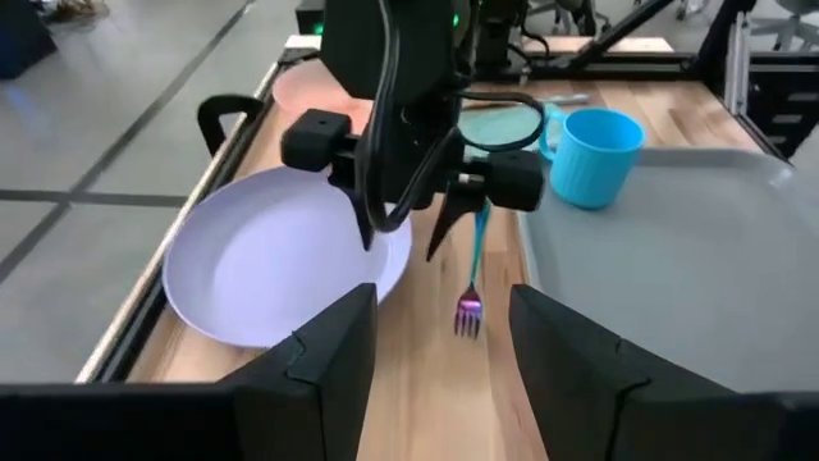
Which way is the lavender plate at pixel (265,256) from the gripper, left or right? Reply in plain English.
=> Horizontally, the lavender plate is offset from the gripper to the left.
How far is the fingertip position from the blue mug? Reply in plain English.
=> Distance from the fingertips to the blue mug: 39.3 cm.
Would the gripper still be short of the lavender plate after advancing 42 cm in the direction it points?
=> no
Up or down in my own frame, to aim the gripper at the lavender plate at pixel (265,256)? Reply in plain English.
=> For pointing at the lavender plate at pixel (265,256), the required vertical shift in gripper coordinates is down.
